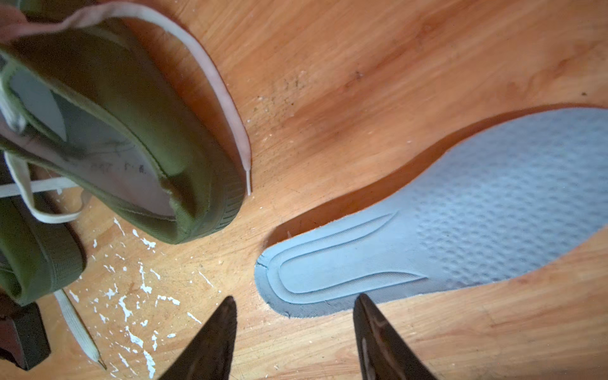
Gripper needs to face the loose insole at (460,214). What's the shift across and up/down?
A. right: 0.10 m / up: 0.01 m B. left: 0.10 m / up: 0.01 m
A.

Tool tip moves 0.08 m along its heading. Still short of the loose insole at (460,214) afterwards?
A. Yes B. No
B.

